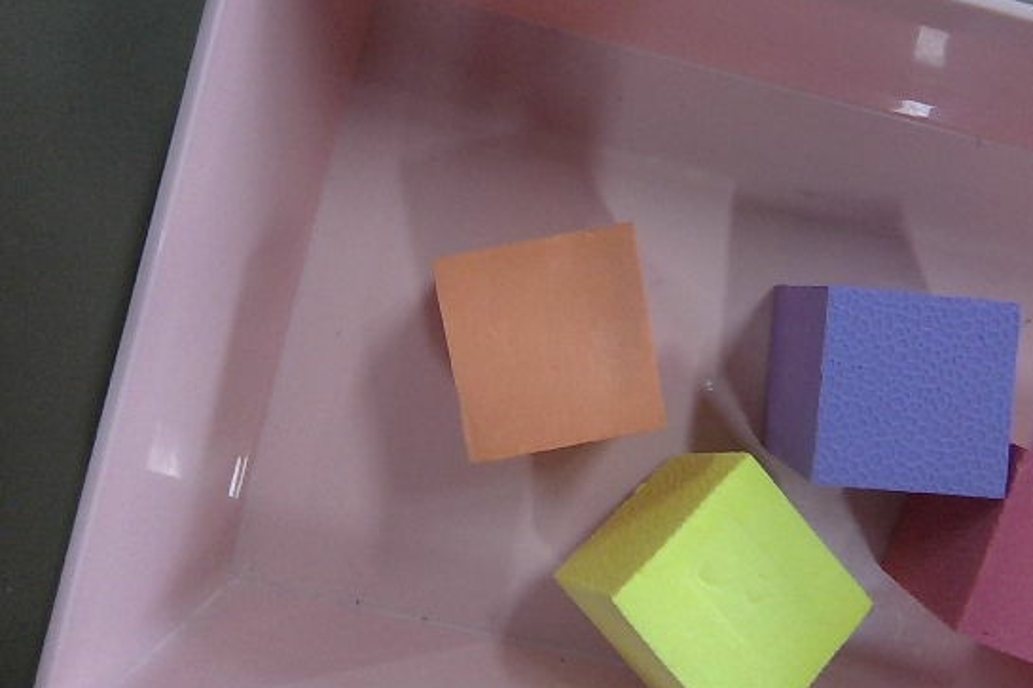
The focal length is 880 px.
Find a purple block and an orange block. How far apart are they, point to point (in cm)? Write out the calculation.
Purple block: pixel (891, 385), depth ≈ 26.7 cm
Orange block: pixel (544, 317), depth ≈ 26.2 cm
Difference in the image plane ≈ 10.7 cm
Depth difference = 26.7 − 26.2 = 0.5 cm
Distance = √(difference in the image plane² + depth difference²) = √(10.7² + 0.5²) = 10.7 cm
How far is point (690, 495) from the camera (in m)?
0.267
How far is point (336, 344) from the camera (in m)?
0.318
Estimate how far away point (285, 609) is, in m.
0.309
